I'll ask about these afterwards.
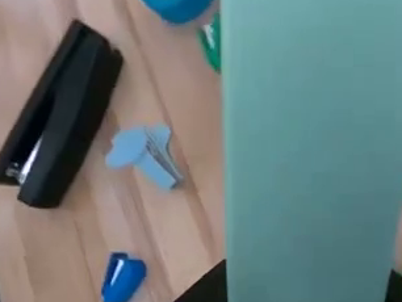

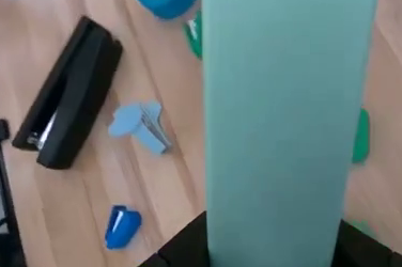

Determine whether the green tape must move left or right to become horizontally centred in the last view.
left
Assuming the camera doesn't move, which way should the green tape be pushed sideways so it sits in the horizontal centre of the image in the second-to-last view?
left
